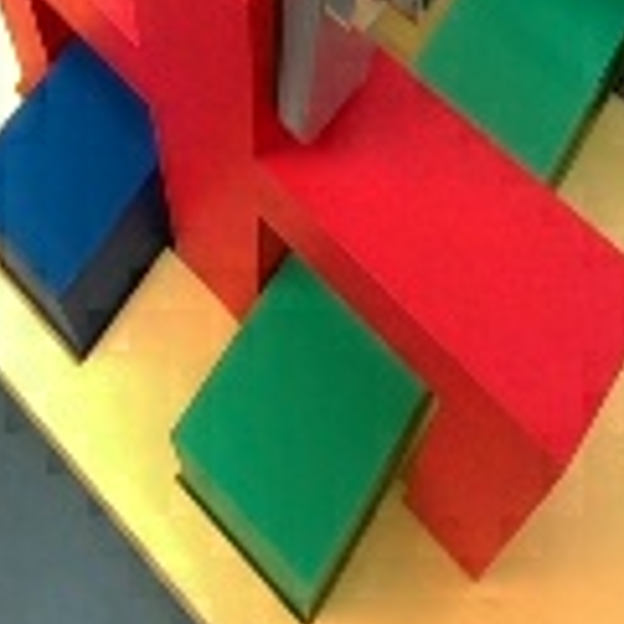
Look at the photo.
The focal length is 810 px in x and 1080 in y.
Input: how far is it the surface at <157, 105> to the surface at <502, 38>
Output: Approximately 0.087 m.
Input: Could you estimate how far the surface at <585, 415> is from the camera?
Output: Approximately 0.141 m.
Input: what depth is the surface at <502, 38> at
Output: Approximately 0.202 m.
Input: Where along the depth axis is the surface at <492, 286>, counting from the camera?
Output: Approximately 0.146 m.
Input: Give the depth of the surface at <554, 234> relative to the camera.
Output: Approximately 0.150 m.
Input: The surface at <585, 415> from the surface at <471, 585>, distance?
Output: Approximately 0.060 m.
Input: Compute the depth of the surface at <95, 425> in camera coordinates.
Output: Approximately 0.197 m.
